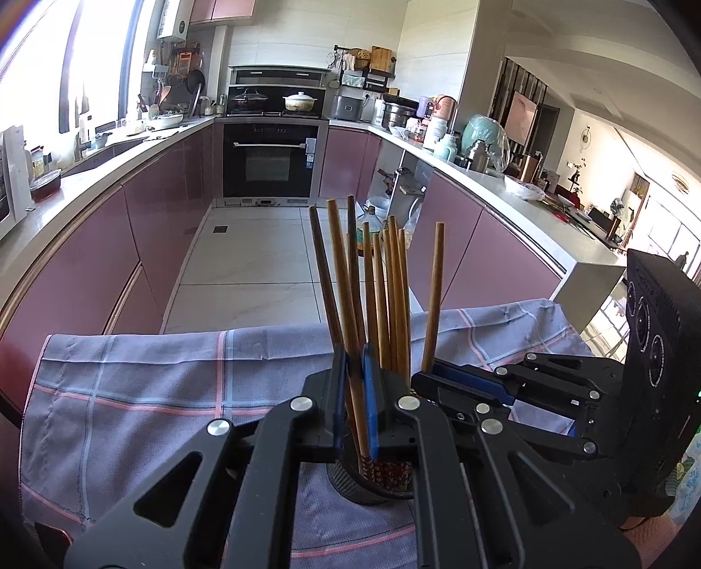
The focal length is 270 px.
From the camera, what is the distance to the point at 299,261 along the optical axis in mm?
1690

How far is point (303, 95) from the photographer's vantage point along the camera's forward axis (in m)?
1.847

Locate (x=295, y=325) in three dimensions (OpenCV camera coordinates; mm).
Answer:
(-71, 53, 329)

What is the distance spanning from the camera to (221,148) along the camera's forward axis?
1.767 metres

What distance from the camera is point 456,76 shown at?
1.271m

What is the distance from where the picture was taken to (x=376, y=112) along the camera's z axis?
199.9 centimetres

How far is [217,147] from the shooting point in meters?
1.746

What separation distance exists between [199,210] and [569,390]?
2.082 meters

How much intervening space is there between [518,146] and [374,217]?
2838 millimetres

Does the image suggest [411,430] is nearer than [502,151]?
Yes

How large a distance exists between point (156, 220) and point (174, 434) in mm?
1086

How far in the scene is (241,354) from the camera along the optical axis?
27.7 centimetres

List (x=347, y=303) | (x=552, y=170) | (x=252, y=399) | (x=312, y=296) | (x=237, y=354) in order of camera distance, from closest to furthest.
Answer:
(x=347, y=303)
(x=252, y=399)
(x=237, y=354)
(x=312, y=296)
(x=552, y=170)

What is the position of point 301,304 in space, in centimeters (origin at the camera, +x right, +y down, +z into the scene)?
(-27.0, 11.6, 139.4)

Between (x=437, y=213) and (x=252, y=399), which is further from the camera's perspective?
(x=437, y=213)

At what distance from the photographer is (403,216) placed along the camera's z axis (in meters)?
1.702

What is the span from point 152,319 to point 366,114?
2323 mm
